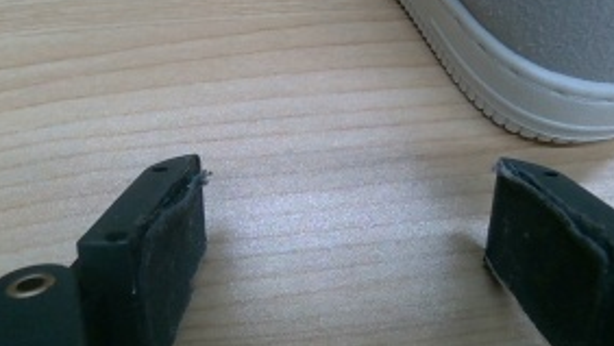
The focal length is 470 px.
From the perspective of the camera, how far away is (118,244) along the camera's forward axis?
0.06m

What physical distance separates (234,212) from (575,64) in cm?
8.3

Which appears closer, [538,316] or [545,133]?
[538,316]

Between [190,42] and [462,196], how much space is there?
8.7 cm

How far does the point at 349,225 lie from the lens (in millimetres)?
112

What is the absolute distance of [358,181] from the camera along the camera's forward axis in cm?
11.7

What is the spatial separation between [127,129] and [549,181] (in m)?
0.10

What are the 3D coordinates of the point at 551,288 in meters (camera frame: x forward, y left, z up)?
(0.074, -0.038, -0.018)

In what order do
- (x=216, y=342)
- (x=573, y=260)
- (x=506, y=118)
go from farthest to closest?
1. (x=506, y=118)
2. (x=216, y=342)
3. (x=573, y=260)

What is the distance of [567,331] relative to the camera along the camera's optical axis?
0.07m

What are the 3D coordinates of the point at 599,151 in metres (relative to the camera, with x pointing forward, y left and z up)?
(0.121, -0.075, 0.006)

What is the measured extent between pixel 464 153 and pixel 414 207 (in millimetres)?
21

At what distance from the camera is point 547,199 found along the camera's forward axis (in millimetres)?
76

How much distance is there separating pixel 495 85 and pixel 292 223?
59mm

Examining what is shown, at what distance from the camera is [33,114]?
126 mm

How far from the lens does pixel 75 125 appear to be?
0.407ft

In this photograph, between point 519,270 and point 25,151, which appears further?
point 25,151

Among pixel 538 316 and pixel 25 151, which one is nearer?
pixel 538 316

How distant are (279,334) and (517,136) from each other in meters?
0.08

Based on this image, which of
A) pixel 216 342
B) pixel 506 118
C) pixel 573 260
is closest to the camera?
pixel 573 260

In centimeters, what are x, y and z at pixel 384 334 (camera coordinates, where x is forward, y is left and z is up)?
(10.0, -1.6, -3.4)

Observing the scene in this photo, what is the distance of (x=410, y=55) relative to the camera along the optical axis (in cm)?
13.7

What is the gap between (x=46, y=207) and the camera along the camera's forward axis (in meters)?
0.11
